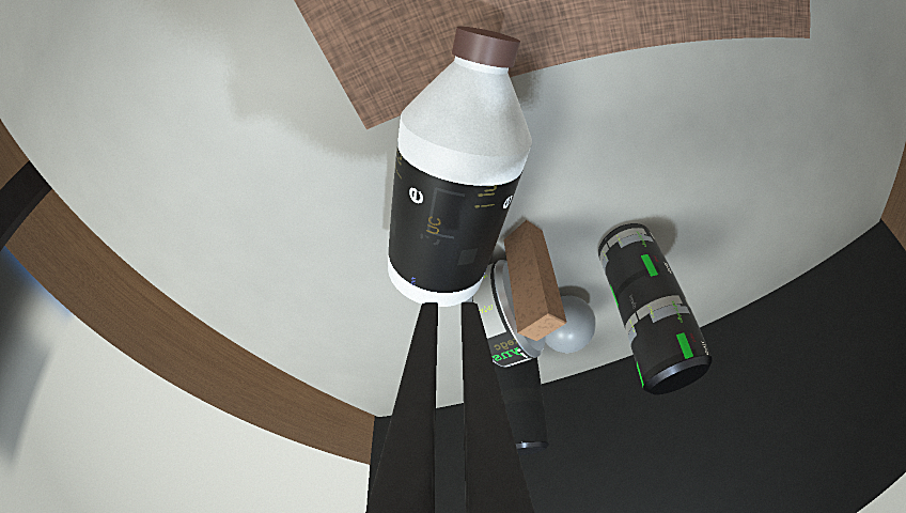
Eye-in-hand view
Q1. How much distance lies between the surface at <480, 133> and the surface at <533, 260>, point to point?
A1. 113mm.

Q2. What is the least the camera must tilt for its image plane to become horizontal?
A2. 45°.

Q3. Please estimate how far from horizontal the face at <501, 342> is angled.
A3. 27°.

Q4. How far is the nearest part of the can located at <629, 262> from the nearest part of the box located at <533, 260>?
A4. 55mm.

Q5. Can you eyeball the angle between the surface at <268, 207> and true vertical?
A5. 90°.

